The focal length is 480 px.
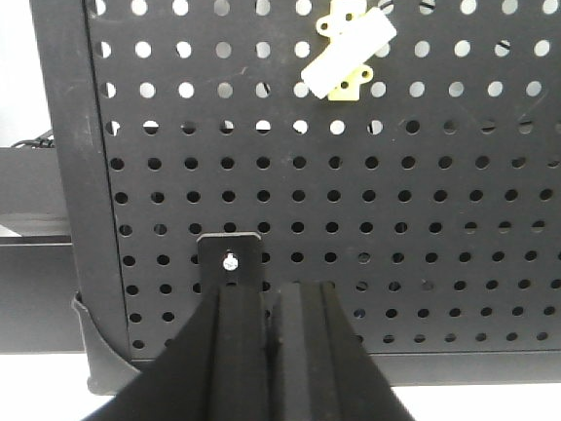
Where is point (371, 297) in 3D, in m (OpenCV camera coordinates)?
(0.044, 0.042, 0.237)

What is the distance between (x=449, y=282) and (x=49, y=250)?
205mm

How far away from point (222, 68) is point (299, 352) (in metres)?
0.136

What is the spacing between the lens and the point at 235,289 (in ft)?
0.341

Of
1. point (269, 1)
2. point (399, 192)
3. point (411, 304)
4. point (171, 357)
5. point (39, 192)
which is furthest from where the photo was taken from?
point (39, 192)

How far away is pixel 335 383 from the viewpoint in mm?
76

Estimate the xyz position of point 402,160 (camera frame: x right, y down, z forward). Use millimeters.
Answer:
(54, -22, 212)

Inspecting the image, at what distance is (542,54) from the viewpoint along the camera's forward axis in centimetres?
19.5

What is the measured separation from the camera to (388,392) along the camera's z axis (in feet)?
0.242

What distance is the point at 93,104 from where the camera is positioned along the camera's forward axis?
0.194m

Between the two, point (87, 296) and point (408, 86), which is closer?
point (408, 86)

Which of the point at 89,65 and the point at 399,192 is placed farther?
the point at 399,192

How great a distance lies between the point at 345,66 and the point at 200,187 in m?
0.081

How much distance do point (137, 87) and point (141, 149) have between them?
0.086 ft

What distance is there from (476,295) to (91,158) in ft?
0.624

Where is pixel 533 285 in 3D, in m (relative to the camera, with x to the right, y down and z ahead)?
(0.121, 0.036, 0.237)

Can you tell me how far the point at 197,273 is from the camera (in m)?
0.228

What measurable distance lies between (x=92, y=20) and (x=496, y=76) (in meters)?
0.161

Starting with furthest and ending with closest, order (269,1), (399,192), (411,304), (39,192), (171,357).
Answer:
(39,192), (411,304), (399,192), (269,1), (171,357)

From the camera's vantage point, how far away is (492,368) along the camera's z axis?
0.256 metres

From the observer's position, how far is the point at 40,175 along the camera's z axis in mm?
265

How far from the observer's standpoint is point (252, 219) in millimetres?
218

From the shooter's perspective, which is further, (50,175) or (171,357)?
(50,175)
